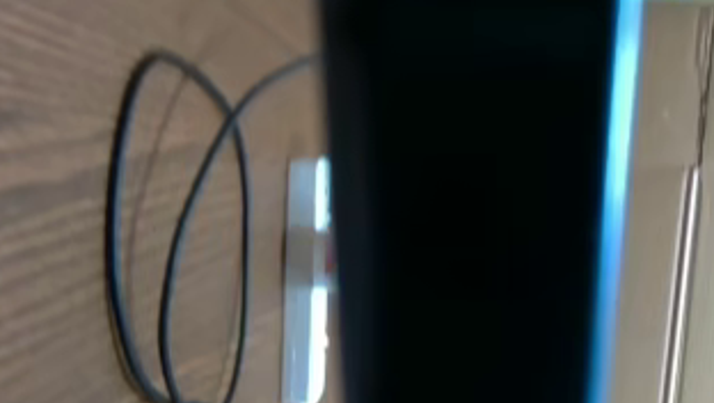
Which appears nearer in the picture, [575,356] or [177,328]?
[575,356]

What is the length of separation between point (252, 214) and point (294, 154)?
0.356 ft

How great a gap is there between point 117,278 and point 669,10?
2.722 feet

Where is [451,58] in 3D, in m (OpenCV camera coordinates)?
(0.006, -0.009, 0.047)

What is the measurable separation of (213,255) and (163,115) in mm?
104

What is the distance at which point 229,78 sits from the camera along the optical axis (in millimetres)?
470

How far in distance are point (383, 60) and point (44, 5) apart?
10.42 inches

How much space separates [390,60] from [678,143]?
0.984m

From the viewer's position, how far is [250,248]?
524 mm

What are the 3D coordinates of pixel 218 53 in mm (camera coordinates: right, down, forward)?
(-76, -83, 451)

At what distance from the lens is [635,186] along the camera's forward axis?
0.947 m

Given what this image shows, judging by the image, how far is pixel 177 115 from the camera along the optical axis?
0.396 metres

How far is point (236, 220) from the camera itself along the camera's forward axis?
1.623 ft

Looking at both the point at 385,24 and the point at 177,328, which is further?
the point at 177,328

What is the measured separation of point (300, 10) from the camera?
62.8 centimetres

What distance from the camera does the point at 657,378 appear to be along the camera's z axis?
3.122ft

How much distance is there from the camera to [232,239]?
1.594 feet

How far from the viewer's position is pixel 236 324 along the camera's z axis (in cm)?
50.0

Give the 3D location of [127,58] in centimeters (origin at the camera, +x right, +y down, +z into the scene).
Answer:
(-9.6, -6.0, 34.3)

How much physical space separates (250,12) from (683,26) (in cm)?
65.3

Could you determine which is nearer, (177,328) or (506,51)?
(506,51)
